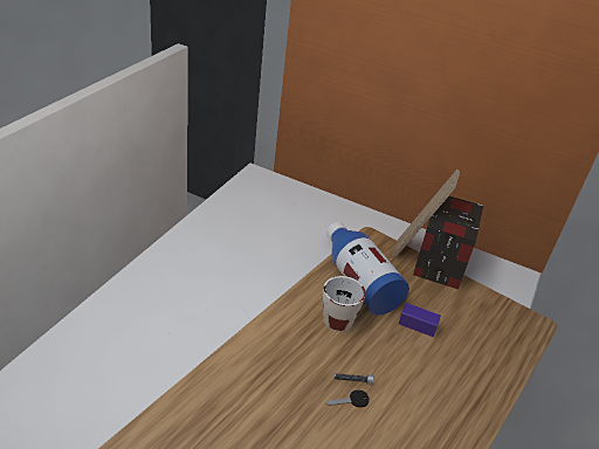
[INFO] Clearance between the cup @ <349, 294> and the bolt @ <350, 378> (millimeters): 72 millimetres
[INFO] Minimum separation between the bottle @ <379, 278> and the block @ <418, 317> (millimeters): 8 millimetres
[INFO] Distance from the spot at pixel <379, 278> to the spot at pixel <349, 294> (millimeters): 46 millimetres
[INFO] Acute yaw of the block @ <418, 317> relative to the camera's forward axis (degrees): 72°
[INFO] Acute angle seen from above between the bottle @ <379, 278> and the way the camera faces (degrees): 31°
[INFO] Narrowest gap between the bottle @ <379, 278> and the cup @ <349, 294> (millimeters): 12 millimetres
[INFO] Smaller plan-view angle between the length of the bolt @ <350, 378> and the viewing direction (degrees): 87°
